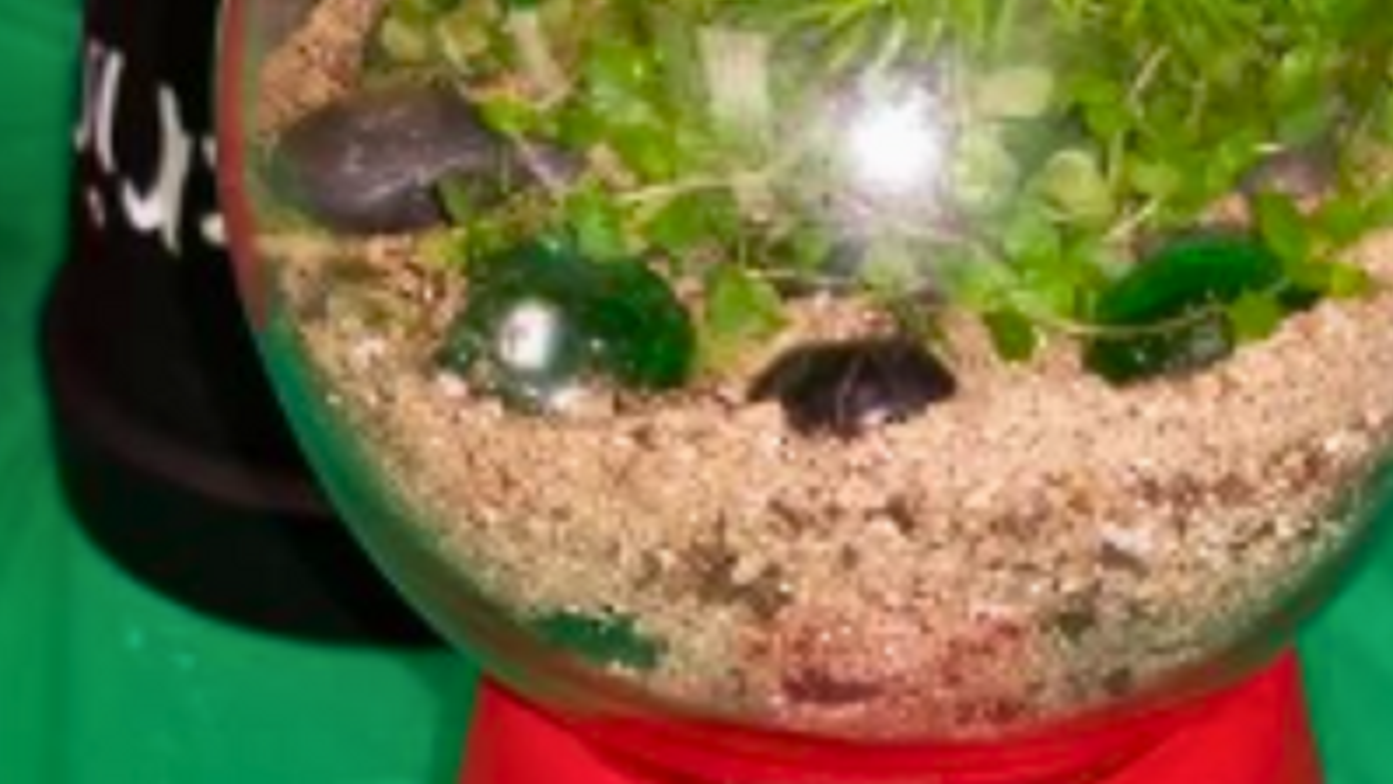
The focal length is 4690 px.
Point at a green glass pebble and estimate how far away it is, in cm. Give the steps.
Position in the image: (568, 327)
Edge pixels: (453, 323), (691, 330)
Apparent size = sqrt((691 - 453)^2 + (330 - 323)^2) = 238 px
Physical size: about 2.8 cm
Distance = focal length * physical size / apparent size = 4690 * 2.8 / 238 = 55.2 cm
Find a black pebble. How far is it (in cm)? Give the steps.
Position in the image: (383, 159)
Edge pixels: (274, 180), (498, 138)
Apparent size = sqrt((498 - 274)^2 + (180 - 138)^2) = 228 px
Physical size: about 2.8 cm
Distance = focal length * physical size / apparent size = 4690 * 2.8 / 228 = 57.6 cm
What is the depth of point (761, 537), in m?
0.55
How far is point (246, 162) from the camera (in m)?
0.60
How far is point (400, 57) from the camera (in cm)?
58.4
